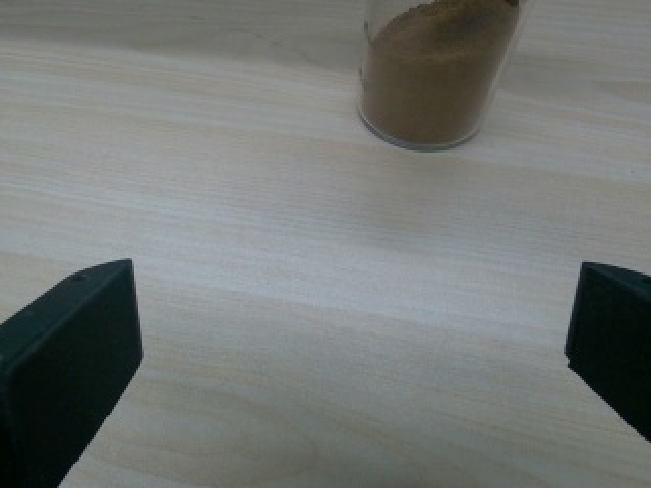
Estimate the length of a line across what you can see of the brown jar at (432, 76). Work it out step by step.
Physical size ≈ 5.5 cm
Edges: (361, 76), (499, 76)
Size in the image = 499 - 361 = 138 px
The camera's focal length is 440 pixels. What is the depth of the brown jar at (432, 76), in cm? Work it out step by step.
Depth = focal length * physical size / size in the image = 440 * 5.5 / 138 = 17.5 cm
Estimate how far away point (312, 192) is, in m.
0.18
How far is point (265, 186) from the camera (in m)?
0.18
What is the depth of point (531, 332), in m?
0.15
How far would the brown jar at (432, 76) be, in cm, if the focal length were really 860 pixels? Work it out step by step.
Depth = focal length * physical size / size in the image = 860 * 5.5 / 138 = 34.3 cm
